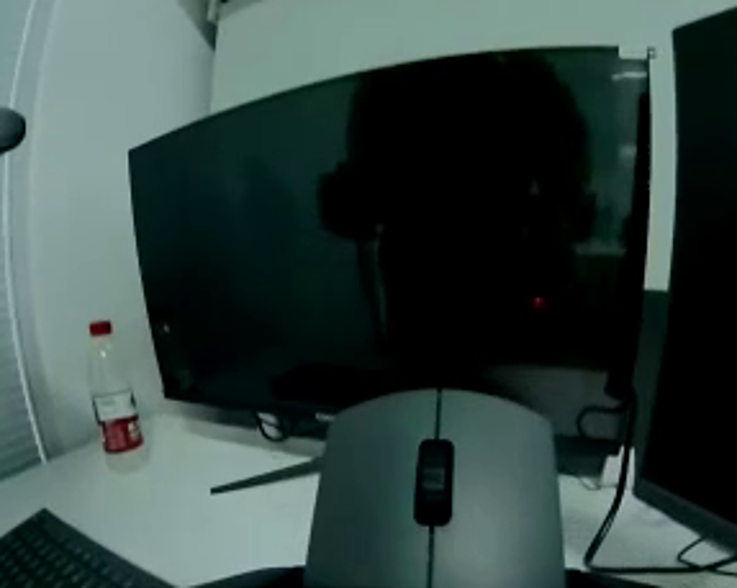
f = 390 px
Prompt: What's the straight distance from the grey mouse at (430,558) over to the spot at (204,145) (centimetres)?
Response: Around 49.5 centimetres.

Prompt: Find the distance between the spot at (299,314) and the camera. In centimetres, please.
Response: It's about 41.9 centimetres away.

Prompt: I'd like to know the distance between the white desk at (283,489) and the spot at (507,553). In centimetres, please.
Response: Somewhere around 45.0 centimetres.

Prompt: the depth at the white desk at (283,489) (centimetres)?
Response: Somewhere near 44.6 centimetres.

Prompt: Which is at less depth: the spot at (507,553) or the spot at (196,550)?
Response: It's the spot at (507,553).

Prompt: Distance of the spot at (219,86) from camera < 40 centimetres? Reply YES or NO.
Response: NO.

